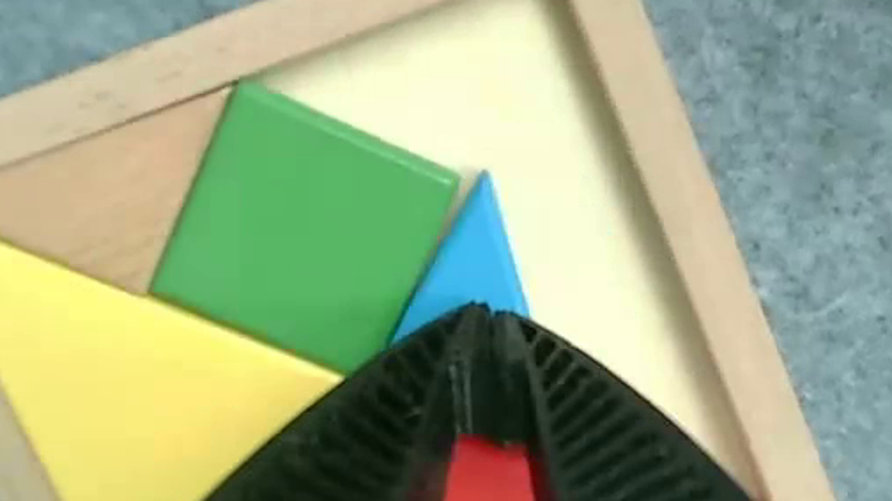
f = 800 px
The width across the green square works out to 1.4 inches.
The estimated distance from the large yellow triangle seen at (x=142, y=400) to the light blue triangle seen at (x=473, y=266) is 2.1 inches.
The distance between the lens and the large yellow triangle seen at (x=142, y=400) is 4.7 inches.
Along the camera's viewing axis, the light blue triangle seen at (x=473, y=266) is 4.7 inches out.
